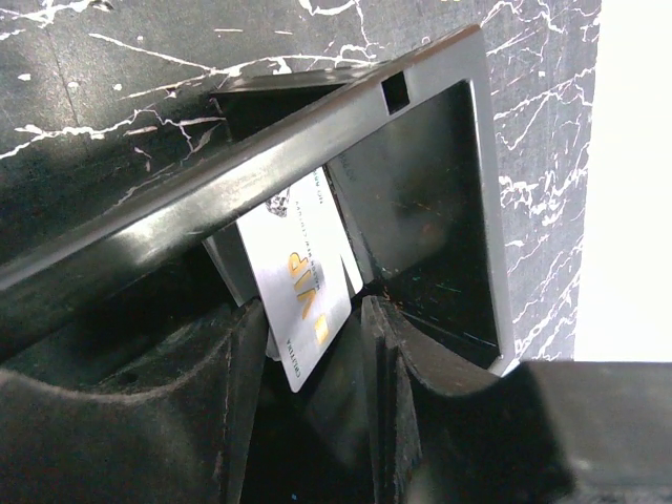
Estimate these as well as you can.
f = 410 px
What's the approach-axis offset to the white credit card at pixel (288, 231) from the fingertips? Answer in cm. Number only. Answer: 1.3
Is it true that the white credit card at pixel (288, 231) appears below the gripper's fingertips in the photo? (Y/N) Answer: N
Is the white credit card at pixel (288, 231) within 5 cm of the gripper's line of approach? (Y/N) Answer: Y
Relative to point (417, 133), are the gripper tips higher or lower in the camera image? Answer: lower
